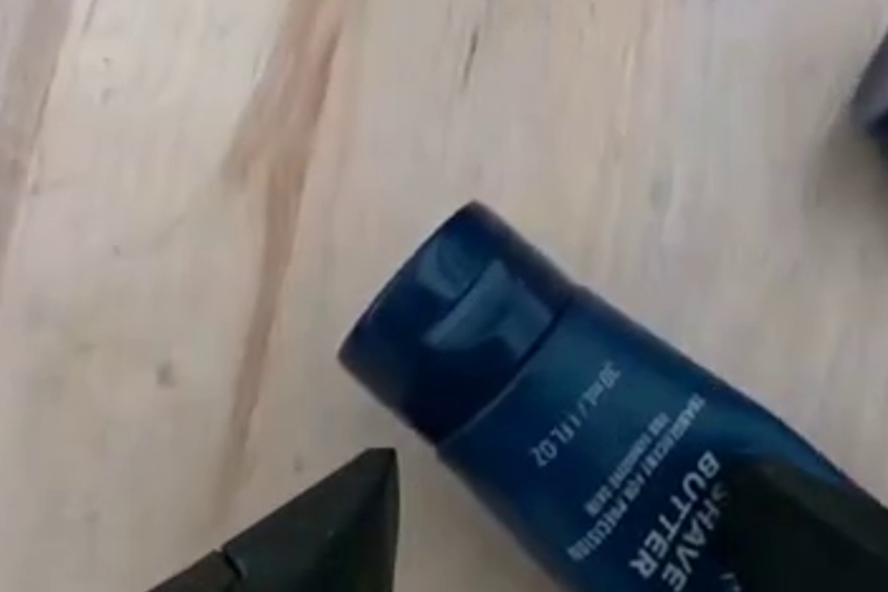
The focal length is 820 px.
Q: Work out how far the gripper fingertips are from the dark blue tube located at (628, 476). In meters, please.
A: Close to 0.021m.
